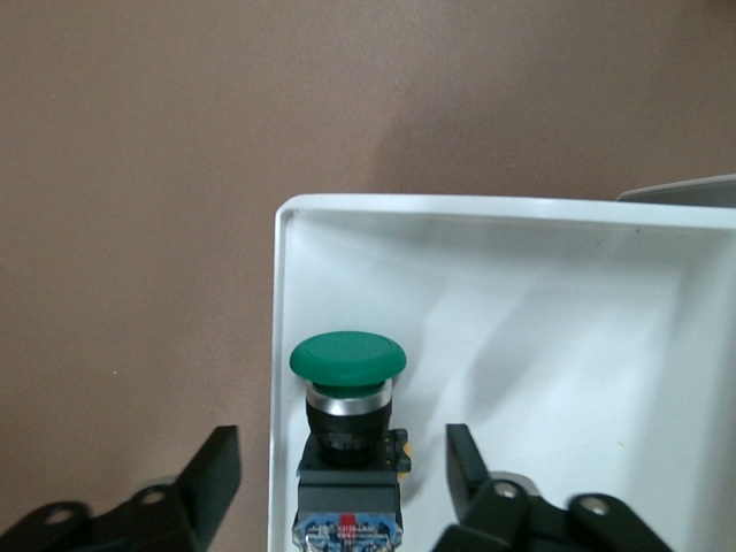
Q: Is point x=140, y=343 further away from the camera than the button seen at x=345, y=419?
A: yes
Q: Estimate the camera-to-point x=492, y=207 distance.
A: About 129 mm.
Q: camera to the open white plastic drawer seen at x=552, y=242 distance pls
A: Roughly 148 mm from the viewpoint.
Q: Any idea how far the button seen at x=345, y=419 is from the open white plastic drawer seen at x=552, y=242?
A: It's about 88 mm.
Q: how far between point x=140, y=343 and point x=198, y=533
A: Roughly 169 mm in a straight line.
